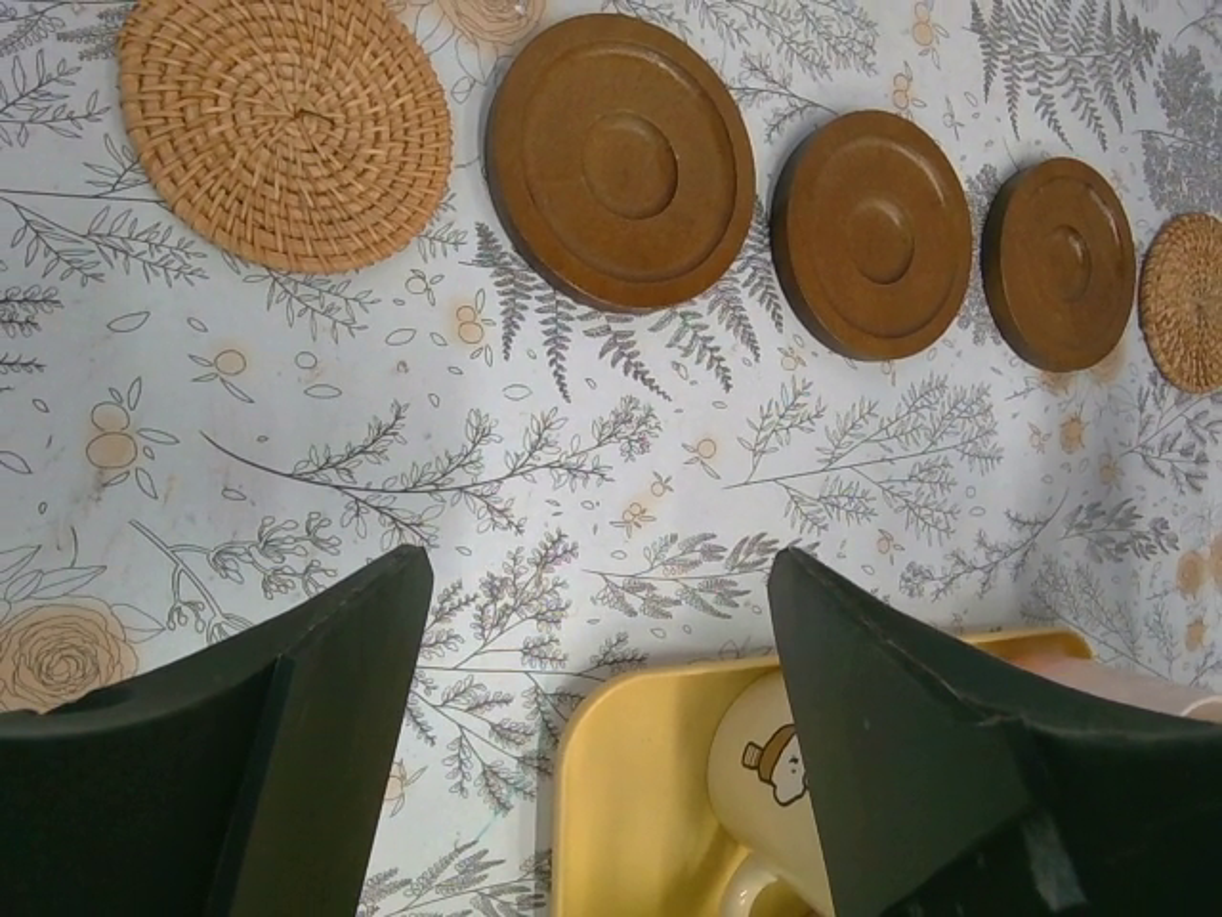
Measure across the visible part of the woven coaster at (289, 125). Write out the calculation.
Real size ≈ 9.4 cm
Edge pixels: (128, 136), (449, 136)
Size in the image = 449 - 128 = 321 px
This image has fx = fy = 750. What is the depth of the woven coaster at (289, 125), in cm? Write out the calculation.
Depth = focal length × real size / size in the image = 750 × 9.4 / 321 = 22.0 cm
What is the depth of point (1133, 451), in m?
0.425
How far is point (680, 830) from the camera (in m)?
0.302
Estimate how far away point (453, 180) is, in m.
0.260
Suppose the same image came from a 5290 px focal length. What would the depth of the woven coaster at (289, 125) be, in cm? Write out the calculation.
Depth = focal length × real size / size in the image = 5290 × 9.4 / 321 = 154.9 cm
